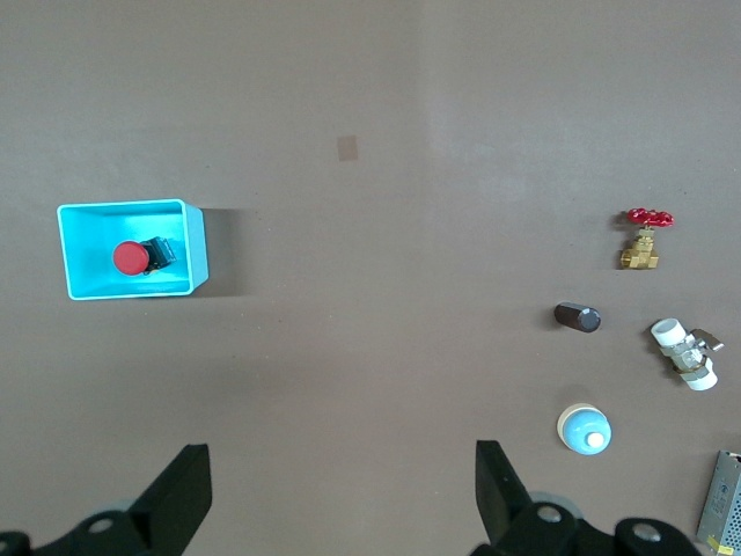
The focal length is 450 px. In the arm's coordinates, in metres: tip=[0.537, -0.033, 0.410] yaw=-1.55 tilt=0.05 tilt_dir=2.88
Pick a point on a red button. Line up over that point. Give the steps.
Red button: at (130, 255)
Spot straight below the gripper: (370, 288)
Gap right in the image ≈ -0.267 m
Gap up in the image ≈ 0.053 m
Image right, in the arm's axes = (cos(yaw), sin(yaw)) = (cos(-1.55), sin(-1.55)) = (0.021, -1.000)
Image up, in the arm's axes = (-sin(yaw), cos(yaw)) = (1.000, 0.021)
Move = gap right · image right + gap up · image up = -0.267 · (0.021, -1.000) + 0.053 · (1.000, 0.021) = (0.047, 0.268) m
New position = tip + move = (0.537, -0.033) + (0.047, 0.268) = (0.584, 0.235) m
Length of the move = √(0.047² + 0.268²) = 0.272 m
Lined up to begin with (within 0.02 m)? 0.272 ≥ 0.02, so no
